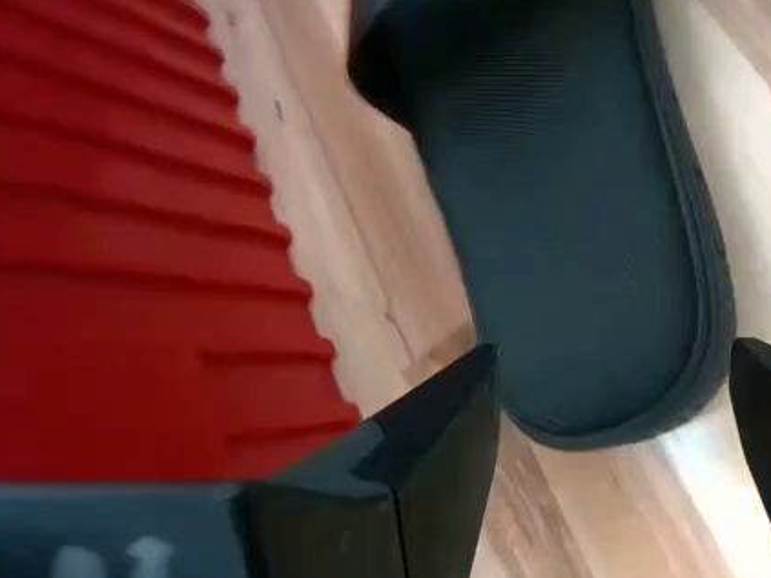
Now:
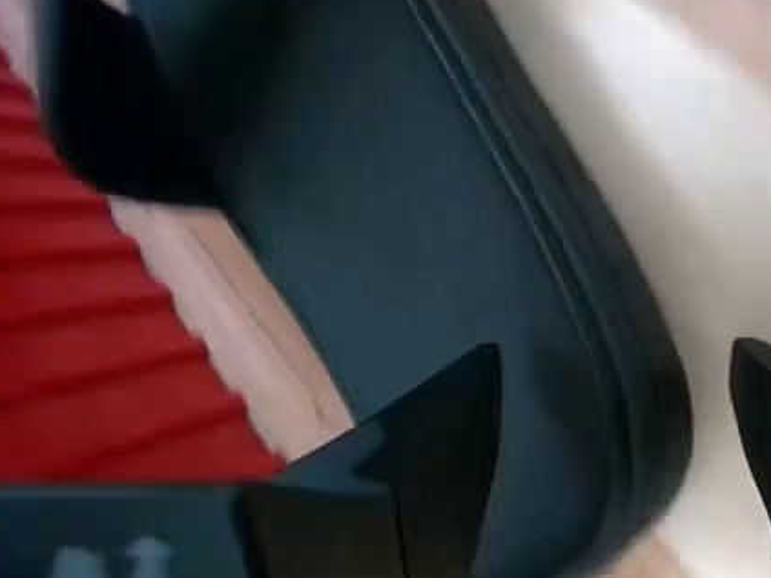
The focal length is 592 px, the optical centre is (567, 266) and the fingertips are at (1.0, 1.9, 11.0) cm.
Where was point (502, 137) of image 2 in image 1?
[673, 140]
